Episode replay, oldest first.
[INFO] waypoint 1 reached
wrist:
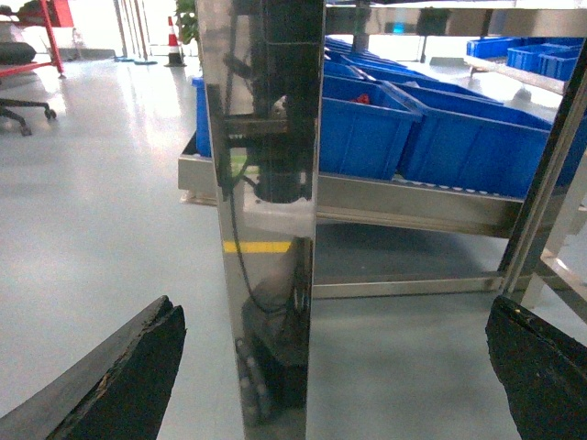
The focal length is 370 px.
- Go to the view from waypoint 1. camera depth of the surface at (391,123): 79.7 cm.
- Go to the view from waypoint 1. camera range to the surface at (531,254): 81.3 cm.
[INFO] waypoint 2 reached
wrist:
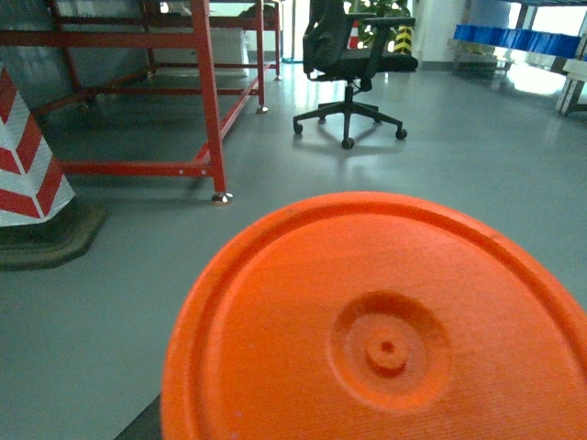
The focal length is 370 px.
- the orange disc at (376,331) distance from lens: 8.6 cm.
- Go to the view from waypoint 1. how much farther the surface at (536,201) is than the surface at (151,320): 71.7 cm.
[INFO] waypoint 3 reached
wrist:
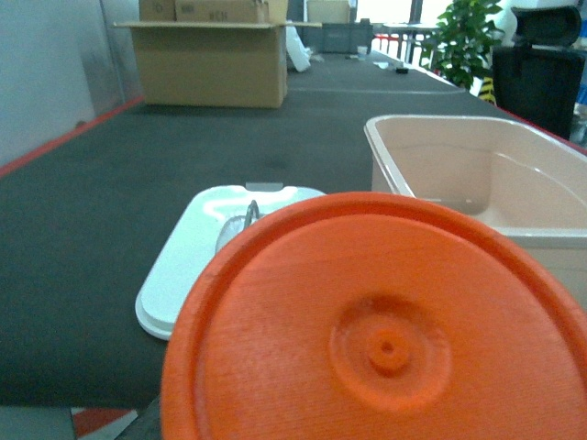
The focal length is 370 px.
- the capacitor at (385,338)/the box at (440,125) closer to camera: The capacitor.
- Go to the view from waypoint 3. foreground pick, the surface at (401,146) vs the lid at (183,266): The lid at (183,266).
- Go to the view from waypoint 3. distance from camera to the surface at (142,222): 57.5 cm.
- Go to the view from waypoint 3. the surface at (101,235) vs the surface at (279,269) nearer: The surface at (279,269).
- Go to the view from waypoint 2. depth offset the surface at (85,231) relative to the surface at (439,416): 110.1 cm.
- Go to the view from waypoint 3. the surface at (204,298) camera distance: 7.8 cm.
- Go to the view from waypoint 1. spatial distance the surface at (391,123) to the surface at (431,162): 14.9 cm.
